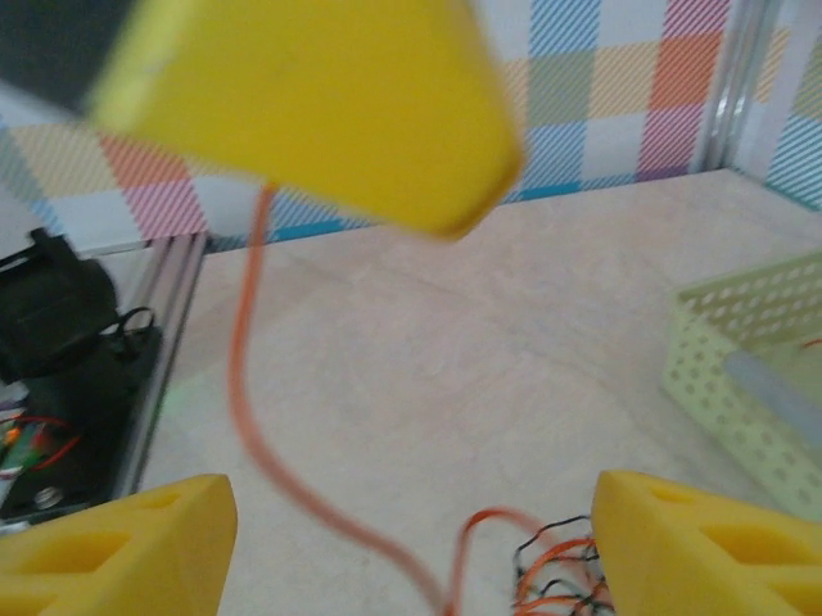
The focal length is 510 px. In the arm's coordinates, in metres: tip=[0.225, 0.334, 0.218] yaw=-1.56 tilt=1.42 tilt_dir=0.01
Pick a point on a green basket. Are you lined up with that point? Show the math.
Green basket: at (763, 311)
Where the gripper would land if lowered straight down: (413, 499)
Error right in the picture ≈ 0.257 m
Error up in the picture ≈ 0.250 m
Picture right, in the arm's axes = (cos(yaw), sin(yaw)) = (cos(-1.56), sin(-1.56)) = (0.011, -1.000)
Picture up, in the arm's axes = (-sin(yaw), cos(yaw)) = (1.000, 0.011)
Move = error right × picture right + error up × picture up = 0.257 × (0.011, -1.000) + 0.250 × (1.000, 0.011) = (0.253, -0.254) m
Target = tip + move = (0.225, 0.334) + (0.253, -0.254) = (0.478, 0.080) m
Length of the move = √(0.253² + (-0.254)²) = 0.359 m
Lined up (within 0.02 m)? 0.359 ≥ 0.02, so no
